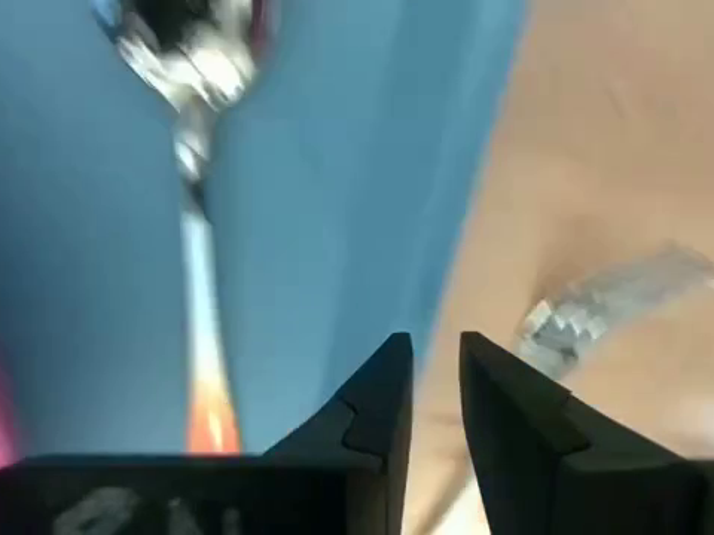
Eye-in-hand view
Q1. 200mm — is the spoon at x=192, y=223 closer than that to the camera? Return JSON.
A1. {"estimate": true}

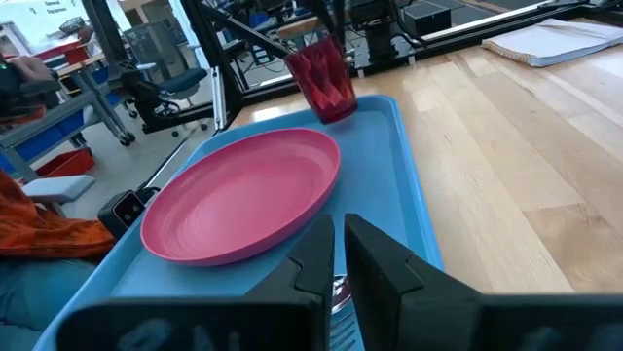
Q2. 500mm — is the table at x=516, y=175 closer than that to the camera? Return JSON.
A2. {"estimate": true}

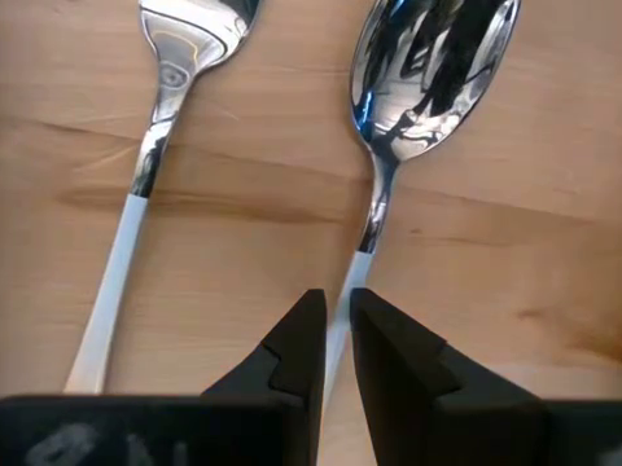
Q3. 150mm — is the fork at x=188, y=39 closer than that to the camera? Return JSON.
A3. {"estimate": true}

